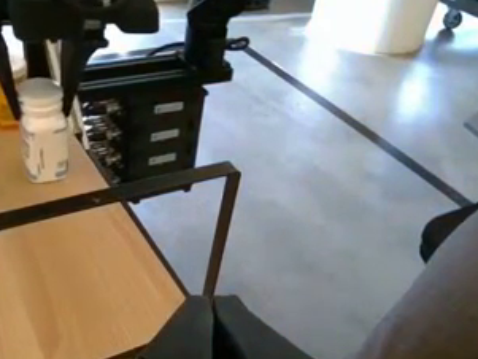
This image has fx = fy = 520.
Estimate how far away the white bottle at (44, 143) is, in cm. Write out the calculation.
Physical size: about 9.1 cm
Opposite edges: (41, 78), (47, 181)
Size in the image = sqrt((47 - 41)^2 + (181 - 78)^2) = 103 px
Depth = focal length * physical size / size in the image = 520 * 9.1 / 103 = 45.9 cm
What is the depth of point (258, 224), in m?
1.87
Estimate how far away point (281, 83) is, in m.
2.84
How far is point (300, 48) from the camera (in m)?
3.27
